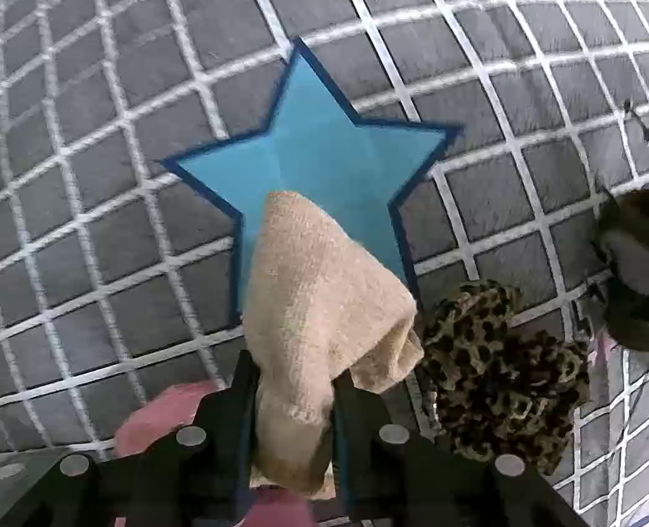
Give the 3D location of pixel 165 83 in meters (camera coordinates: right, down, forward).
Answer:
(-0.075, -0.088, 0.160)

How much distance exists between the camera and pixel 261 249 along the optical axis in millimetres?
98

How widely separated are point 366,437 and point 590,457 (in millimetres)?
199

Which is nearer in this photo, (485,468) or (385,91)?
(485,468)

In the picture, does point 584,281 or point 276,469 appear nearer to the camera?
point 276,469

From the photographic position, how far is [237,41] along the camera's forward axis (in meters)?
0.16

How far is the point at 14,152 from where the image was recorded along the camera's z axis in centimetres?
16.2

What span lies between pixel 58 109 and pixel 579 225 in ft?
0.92

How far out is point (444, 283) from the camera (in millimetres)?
167

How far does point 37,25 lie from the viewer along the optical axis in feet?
0.51

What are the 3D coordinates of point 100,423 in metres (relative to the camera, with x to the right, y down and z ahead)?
(-0.121, 0.089, 0.173)

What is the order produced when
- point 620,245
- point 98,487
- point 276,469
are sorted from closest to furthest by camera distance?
point 98,487 < point 276,469 < point 620,245

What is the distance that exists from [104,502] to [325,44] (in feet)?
0.61

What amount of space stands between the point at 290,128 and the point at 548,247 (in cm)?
13.4

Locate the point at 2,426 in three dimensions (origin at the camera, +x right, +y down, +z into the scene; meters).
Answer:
(-0.214, 0.112, 0.174)

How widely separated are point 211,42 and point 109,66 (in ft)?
0.19

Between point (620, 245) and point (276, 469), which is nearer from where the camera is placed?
point (276, 469)

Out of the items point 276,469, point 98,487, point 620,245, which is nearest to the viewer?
point 98,487

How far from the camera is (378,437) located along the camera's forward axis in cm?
7.8

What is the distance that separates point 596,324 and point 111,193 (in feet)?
0.84

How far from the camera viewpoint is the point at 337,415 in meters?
0.09

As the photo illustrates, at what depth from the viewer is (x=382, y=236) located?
6.53 inches

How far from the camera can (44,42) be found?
15.7cm
